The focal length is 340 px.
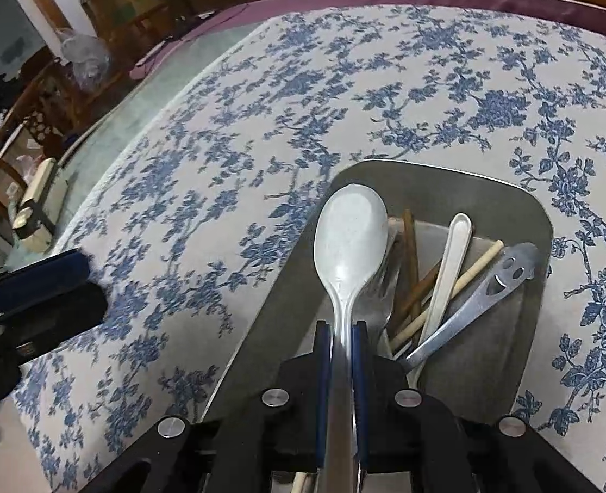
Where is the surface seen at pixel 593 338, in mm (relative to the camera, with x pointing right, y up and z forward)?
(163, -53, 132)

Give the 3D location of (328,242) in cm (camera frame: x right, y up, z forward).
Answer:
(1.0, 0.1, 13.4)

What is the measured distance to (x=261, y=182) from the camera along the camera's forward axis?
0.29 meters

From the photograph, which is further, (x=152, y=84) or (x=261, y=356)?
(x=152, y=84)

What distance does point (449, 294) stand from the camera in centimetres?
16.3

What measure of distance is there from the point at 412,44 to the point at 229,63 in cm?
30.3

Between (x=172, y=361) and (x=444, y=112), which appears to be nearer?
(x=172, y=361)

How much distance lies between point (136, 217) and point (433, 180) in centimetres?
31.2

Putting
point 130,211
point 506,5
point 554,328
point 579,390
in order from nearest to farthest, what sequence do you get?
point 579,390 → point 554,328 → point 130,211 → point 506,5

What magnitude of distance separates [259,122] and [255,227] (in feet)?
0.48

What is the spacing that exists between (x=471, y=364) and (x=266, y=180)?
217 millimetres

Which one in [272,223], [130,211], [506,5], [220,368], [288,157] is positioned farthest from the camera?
[506,5]

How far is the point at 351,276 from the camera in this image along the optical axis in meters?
0.12

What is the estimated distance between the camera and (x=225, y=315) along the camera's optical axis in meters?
0.23

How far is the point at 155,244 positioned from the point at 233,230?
0.308 feet

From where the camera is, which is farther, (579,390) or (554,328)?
(554,328)

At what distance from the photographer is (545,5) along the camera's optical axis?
1.724 ft

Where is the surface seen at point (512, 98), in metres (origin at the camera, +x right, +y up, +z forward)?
(0.192, 0.141, 0.245)

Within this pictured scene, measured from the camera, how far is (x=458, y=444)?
57 millimetres

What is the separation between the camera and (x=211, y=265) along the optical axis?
10.33 inches

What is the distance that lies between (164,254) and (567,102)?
40.7 centimetres

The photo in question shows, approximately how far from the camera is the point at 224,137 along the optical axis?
35.4 cm

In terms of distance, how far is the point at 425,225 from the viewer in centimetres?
20.8
